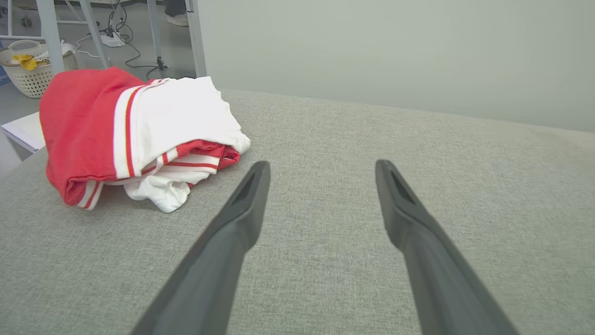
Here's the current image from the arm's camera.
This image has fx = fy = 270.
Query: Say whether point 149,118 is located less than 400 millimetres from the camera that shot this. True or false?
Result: True.
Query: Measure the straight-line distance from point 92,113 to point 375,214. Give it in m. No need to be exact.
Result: 0.25
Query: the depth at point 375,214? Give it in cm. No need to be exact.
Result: 23
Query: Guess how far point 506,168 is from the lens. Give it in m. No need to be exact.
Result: 0.29
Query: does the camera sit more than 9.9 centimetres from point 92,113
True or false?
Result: True.
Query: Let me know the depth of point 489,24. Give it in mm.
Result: 480
